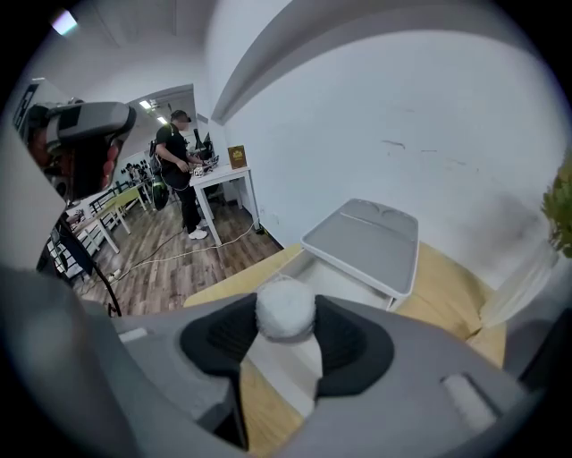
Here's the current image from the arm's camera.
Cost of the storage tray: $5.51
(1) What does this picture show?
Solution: A wide-angle view from a gripper holding a white fuzzy ball near a white container, with a person standing at a table in the background.
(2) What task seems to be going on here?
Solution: Gripping a fuzzy white ball
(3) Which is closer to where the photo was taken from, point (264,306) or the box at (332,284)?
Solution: Point (264,306)
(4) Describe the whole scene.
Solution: A gripper with black fingertips holds a fuzzy white ball above a wooden surface, where there is a white container with a grey lid or tray. Behind it, a person in dark clothes and a cap stands at a white table on a wood-look floor. The walls are white, and some green leaves show at the right edge.
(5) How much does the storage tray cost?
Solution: $5.51
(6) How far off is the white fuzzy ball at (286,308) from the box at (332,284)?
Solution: 193 mm
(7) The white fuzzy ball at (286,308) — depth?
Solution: 86 mm
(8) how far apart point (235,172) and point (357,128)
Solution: 1205 mm
